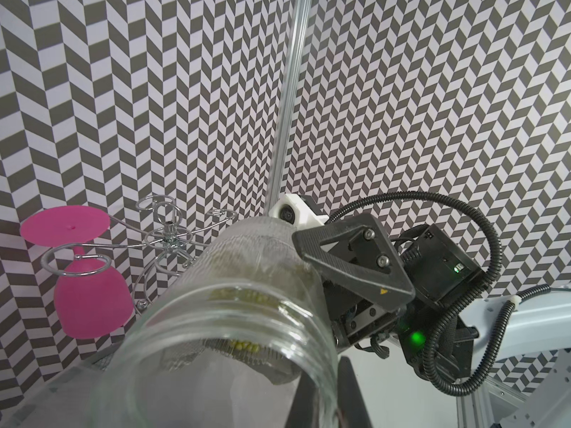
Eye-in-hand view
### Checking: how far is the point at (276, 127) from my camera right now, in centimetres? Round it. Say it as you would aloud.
seventy-two centimetres

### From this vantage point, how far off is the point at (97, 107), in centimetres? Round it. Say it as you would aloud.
thirty-seven centimetres

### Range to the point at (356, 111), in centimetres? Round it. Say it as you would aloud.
sixty-three centimetres

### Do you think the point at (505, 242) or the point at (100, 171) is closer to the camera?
the point at (100, 171)

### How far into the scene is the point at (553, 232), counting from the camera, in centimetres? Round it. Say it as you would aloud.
forty-six centimetres

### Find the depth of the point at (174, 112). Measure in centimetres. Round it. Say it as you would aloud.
forty-six centimetres

